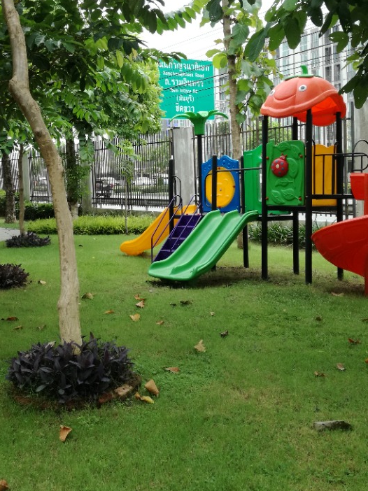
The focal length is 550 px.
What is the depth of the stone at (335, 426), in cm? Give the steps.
Opposite edges: (313, 426), (351, 425)
Physical size ≈ 22.8 cm
Apparent size = √((351 − 313)² + (426 − 425)²) = 38 px
Depth = focal length × physical size ÷ apparent size = 550 × 22.8 ÷ 38 = 330.0 cm
